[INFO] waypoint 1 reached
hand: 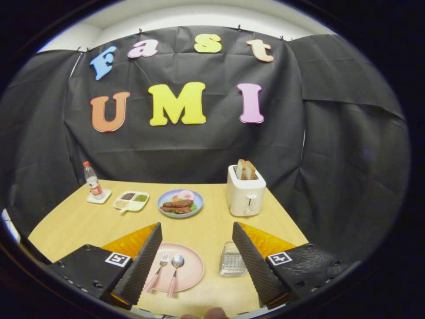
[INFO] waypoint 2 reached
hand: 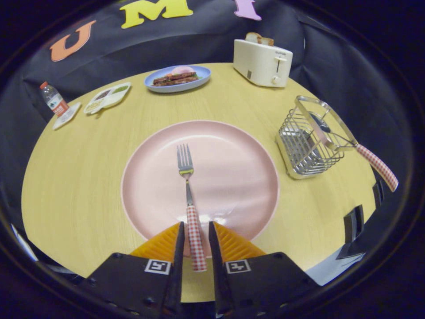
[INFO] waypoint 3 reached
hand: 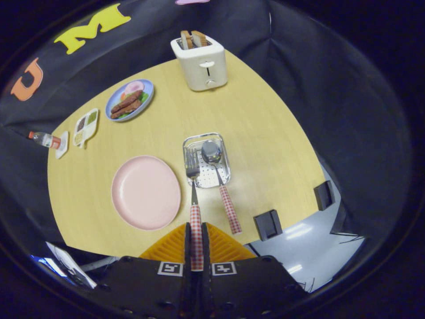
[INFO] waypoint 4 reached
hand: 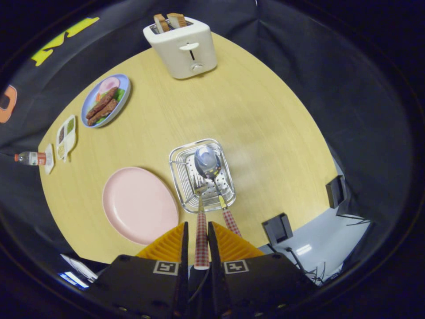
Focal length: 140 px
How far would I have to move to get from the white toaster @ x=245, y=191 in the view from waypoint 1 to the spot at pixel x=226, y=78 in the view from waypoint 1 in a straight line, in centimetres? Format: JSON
{"answer_cm": 77.6}

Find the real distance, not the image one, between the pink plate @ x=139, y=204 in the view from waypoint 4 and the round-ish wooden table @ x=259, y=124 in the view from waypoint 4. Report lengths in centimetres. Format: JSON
{"answer_cm": 33.2}

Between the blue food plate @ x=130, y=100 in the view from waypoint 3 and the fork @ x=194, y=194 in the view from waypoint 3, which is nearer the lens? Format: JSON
{"answer": "fork"}

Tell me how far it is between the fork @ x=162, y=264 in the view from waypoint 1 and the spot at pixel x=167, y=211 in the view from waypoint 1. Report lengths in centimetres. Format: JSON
{"answer_cm": 25.7}

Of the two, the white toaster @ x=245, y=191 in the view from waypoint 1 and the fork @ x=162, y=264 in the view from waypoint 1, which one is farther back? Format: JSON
{"answer": "white toaster"}

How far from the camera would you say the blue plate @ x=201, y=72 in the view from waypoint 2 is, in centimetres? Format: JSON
{"answer_cm": 37.8}

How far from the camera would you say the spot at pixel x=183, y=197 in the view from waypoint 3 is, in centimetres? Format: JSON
{"answer_cm": 31.7}

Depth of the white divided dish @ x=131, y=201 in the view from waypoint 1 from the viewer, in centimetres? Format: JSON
{"answer_cm": 53.3}

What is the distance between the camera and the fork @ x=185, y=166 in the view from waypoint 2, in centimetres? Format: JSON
{"answer_cm": 19.4}

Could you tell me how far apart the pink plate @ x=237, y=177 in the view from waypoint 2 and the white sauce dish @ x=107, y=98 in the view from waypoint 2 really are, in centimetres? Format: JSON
{"answer_cm": 42.2}

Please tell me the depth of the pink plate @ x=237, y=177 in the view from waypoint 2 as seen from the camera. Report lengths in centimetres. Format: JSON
{"answer_cm": 18.8}

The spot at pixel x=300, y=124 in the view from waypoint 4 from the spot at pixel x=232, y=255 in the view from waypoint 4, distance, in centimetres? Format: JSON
{"answer_cm": 33.5}

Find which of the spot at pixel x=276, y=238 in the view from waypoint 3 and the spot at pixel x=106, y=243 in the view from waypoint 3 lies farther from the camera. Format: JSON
{"answer": "spot at pixel x=276, y=238 in the view from waypoint 3"}

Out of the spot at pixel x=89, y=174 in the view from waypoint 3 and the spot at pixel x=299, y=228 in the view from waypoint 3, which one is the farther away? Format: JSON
{"answer": "spot at pixel x=299, y=228 in the view from waypoint 3"}

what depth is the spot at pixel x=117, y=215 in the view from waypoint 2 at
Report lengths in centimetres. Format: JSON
{"answer_cm": 15.1}

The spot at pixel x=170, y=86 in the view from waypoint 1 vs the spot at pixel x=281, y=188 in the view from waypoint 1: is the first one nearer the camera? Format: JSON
{"answer": true}

